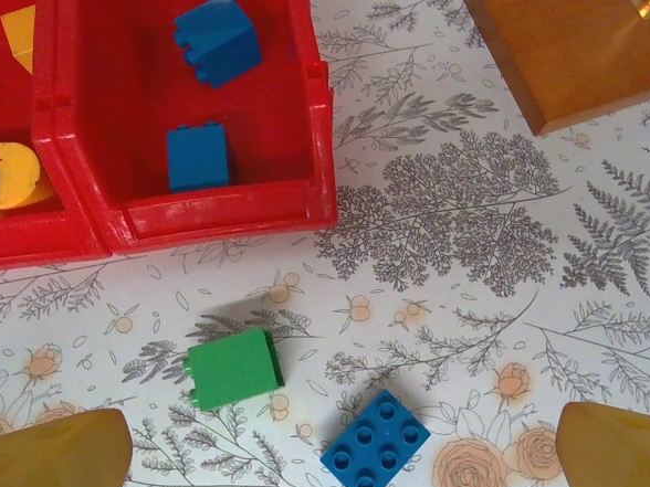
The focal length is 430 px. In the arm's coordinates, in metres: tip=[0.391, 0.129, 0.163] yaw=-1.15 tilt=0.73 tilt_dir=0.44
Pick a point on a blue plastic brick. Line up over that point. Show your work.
Blue plastic brick: at (371, 452)
Going straight down, the gripper lands at: (346, 408)
Gap right in the image ≈ 0.012 m
Gap up in the image ≈ -0.021 m
Image right, in the arm's axes = (cos(yaw), sin(yaw)) = (cos(-1.15), sin(-1.15)) = (0.408, -0.913)
Image up, in the arm's axes = (-sin(yaw), cos(yaw)) = (0.913, 0.408)
Move = gap right × image right + gap up × image up = 0.012 × (0.408, -0.913) + (-0.021) × (0.913, 0.408) = (-0.014, -0.020) m
Target = tip + move = (0.391, 0.129) + (-0.014, -0.020) = (0.377, 0.109) m
Length of the move = √((-0.014)² + (-0.020)²) = 0.024 m
Lined up before moving (within 0.02 m)? 0.024 ≥ 0.02, so no
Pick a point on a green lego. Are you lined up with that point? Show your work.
Green lego: at (233, 369)
Going straight down, the gripper lands at: (346, 408)
Gap right in the image ≈ -0.055 m
Gap up in the image ≈ 0.020 m
Image right, in the arm's axes = (cos(yaw), sin(yaw)) = (cos(-1.15), sin(-1.15)) = (0.408, -0.913)
Image up, in the arm's axes = (-sin(yaw), cos(yaw)) = (0.913, 0.408)
Move = gap right × image right + gap up × image up = -0.055 × (0.408, -0.913) + 0.020 × (0.913, 0.408) = (-0.004, 0.058) m
Target = tip + move = (0.391, 0.129) + (-0.004, 0.058) = (0.387, 0.187) m
Length of the move = √((-0.004)² + 0.058²) = 0.058 m
Lined up (within 0.02 m)? 0.058 ≥ 0.02, so no
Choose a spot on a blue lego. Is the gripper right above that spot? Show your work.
Blue lego: at (217, 35)
Going straight down, the gripper lands at: (346, 408)
Gap right in the image ≈ -0.072 m
Gap up in the image ≈ 0.211 m
Image right, in the arm's axes = (cos(yaw), sin(yaw)) = (cos(-1.15), sin(-1.15)) = (0.408, -0.913)
Image up, in the arm's axes = (-sin(yaw), cos(yaw)) = (0.913, 0.408)
Move = gap right × image right + gap up × image up = -0.072 × (0.408, -0.913) + 0.211 × (0.913, 0.408) = (0.163, 0.152) m
Target = tip + move = (0.391, 0.129) + (0.163, 0.152) = (0.554, 0.281) m
Length of the move = √(0.163² + 0.152²) = 0.223 m
Lined up (within 0.02 m)? 0.223 ≥ 0.02, so no
